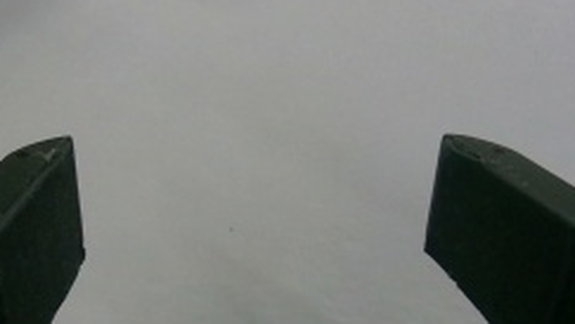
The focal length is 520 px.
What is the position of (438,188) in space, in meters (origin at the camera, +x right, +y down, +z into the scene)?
(0.029, 0.005, 0.104)

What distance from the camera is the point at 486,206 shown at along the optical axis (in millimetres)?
92

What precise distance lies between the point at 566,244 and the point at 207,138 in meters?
0.147

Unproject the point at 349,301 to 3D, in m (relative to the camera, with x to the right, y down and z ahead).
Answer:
(0.018, 0.043, 0.161)

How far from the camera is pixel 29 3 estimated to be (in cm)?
26.5

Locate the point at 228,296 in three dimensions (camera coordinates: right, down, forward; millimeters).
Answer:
(-19, 43, 161)

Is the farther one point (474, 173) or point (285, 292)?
point (285, 292)

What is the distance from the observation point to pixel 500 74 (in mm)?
231

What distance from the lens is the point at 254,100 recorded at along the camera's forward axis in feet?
0.718

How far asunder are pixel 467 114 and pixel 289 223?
8.8 cm

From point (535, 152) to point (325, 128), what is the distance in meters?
0.077

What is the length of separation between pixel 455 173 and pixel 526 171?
1.2 centimetres

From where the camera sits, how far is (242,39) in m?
0.246

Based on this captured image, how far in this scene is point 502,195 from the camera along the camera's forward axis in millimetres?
88

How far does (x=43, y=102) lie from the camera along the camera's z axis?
21.6 centimetres

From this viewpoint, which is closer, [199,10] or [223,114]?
[223,114]

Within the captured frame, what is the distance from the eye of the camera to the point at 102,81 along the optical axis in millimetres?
226

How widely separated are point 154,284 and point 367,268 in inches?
2.72

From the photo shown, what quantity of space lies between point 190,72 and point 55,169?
0.149m

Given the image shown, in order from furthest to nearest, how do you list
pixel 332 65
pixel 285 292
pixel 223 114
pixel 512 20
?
pixel 512 20, pixel 332 65, pixel 223 114, pixel 285 292

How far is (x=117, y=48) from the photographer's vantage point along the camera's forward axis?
0.240 m

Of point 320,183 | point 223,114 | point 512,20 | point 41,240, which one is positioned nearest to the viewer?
point 41,240

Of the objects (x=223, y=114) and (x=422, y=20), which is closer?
(x=223, y=114)
